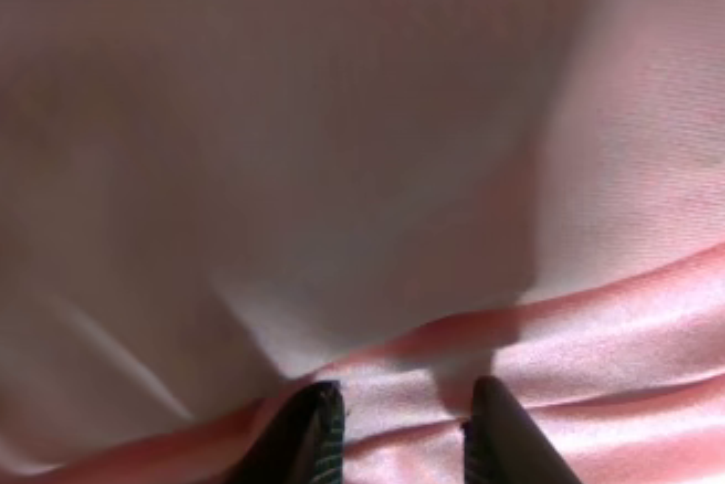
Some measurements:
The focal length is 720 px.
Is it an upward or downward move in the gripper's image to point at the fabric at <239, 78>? Up
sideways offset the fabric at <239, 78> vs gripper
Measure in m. Left: 0.014m
